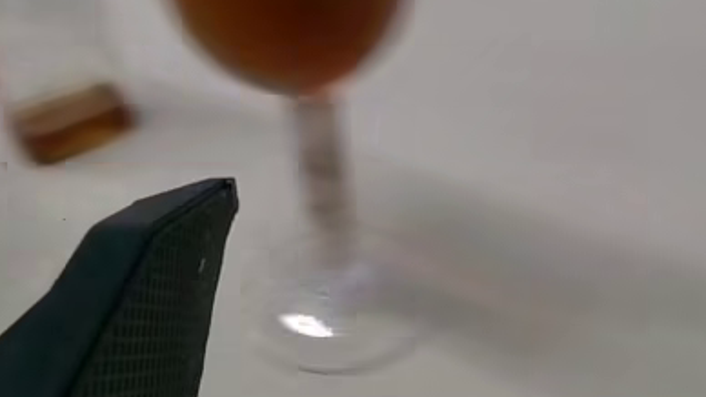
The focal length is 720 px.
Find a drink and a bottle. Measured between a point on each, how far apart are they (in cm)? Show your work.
Drink: pixel (70, 124), depth ≈ 35.7 cm
Bottle: pixel (20, 0), depth ≈ 33.7 cm
Difference in the image plane ≈ 6.0 cm
Depth difference = 35.7 − 33.7 = 2.0 cm
Straight-line distance = √(difference in the image plane² + depth difference²) = √(6.0² + 2.0²) = 6.3 cm
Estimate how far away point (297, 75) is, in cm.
19.2
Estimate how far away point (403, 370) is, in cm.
22.2
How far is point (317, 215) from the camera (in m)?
0.23
